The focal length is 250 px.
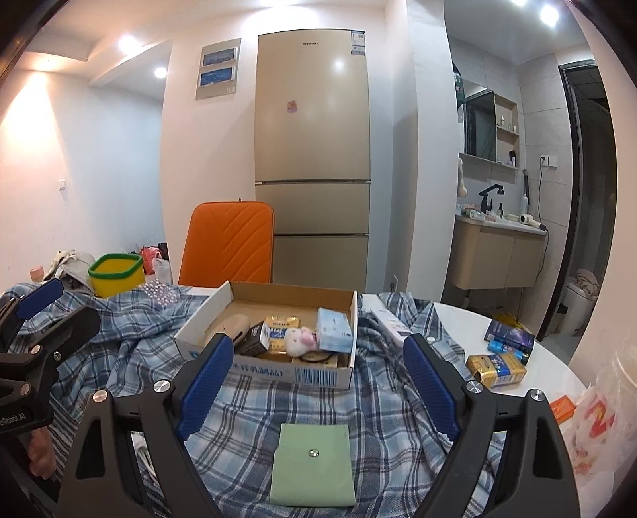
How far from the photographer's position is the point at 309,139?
3.162 feet

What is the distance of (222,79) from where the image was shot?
4.073 ft

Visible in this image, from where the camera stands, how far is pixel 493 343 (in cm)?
31.2

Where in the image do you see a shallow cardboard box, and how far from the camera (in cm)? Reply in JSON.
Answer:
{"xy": [279, 371], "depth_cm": 27.0}

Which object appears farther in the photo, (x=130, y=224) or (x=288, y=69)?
(x=130, y=224)

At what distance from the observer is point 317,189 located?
40.96 inches

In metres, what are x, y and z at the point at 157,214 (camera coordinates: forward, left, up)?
(2.924, 2.335, 0.793)

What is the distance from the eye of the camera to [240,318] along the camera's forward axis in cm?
32.2

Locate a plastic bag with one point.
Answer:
[597, 418]

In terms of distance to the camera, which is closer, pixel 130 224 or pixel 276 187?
pixel 276 187

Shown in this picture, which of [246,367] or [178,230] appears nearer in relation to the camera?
[246,367]

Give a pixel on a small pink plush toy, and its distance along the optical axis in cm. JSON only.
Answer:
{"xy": [299, 338], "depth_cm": 28.8}

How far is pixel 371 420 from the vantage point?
22.0 centimetres

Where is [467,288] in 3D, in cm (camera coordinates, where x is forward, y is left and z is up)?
(126.8, -89.7, -11.6)

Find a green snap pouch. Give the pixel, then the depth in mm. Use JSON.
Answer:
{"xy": [315, 464], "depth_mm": 169}

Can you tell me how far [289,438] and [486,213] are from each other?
1839 millimetres

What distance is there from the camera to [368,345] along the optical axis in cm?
33.6

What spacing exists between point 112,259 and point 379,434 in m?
0.64

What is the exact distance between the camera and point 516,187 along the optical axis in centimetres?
141.3

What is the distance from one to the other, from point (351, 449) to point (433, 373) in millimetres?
174

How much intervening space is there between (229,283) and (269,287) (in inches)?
3.16

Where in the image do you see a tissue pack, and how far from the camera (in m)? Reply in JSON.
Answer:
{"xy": [333, 330], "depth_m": 0.291}
